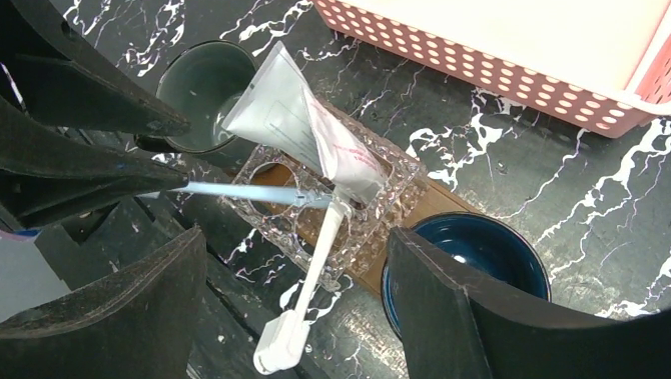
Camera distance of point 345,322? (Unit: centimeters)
37 cm.
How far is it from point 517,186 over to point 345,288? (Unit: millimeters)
163 mm.
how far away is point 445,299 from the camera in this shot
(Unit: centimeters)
9 cm.
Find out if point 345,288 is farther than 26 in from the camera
No.
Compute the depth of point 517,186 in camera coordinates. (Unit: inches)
14 in.
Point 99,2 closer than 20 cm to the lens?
No.
